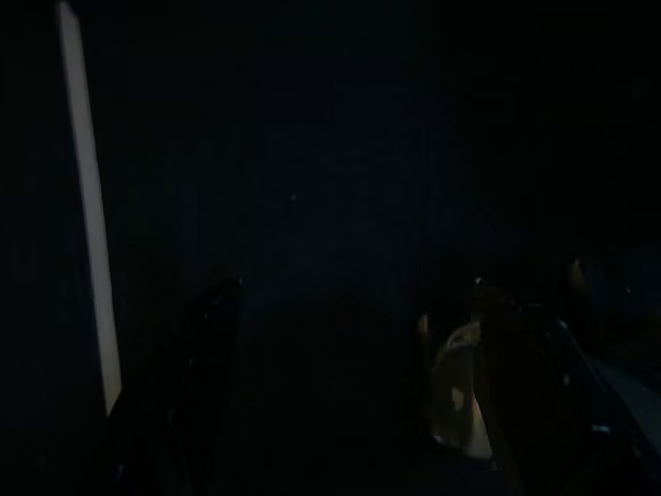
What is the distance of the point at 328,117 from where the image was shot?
0.673 metres

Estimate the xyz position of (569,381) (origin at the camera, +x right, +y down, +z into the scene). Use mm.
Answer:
(39, 22, 71)

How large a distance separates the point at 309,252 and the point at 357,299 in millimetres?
104

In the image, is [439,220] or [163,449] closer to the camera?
[163,449]

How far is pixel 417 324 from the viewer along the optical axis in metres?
0.657

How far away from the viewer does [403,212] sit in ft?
2.158

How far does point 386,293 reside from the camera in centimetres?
66.2

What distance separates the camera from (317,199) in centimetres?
67.5

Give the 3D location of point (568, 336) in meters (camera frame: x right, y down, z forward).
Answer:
(0.044, 0.016, 0.079)

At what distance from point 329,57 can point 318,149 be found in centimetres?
14.3

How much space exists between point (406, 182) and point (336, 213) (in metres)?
0.116

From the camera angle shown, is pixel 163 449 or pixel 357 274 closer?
pixel 163 449

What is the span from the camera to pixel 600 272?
622mm

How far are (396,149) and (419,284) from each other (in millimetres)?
208

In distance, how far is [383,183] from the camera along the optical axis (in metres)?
0.662

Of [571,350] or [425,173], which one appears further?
[425,173]

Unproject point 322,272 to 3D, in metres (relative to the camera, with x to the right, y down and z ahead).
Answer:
(-0.011, 0.039, 0.675)

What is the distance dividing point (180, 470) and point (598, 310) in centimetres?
68.7

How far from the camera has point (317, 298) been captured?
0.676m

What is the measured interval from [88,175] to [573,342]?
80.2 cm

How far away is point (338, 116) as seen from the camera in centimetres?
67.1
